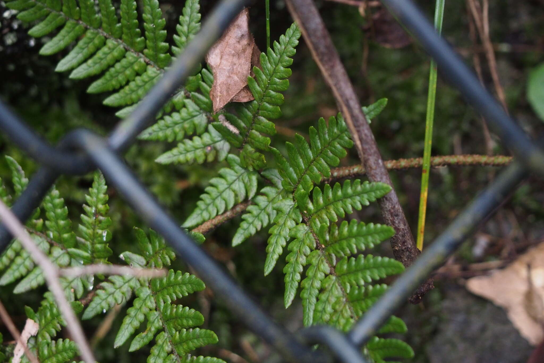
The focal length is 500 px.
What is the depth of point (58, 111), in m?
0.208
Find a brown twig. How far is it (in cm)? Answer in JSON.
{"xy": [361, 171], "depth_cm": 14.9}
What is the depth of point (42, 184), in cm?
10.2
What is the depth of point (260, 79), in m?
0.143
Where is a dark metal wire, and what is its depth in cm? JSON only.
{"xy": [437, 253], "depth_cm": 9.7}
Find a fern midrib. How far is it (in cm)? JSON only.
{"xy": [264, 94], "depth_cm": 14.6}
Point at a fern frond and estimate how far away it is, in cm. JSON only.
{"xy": [263, 95], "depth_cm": 14.6}
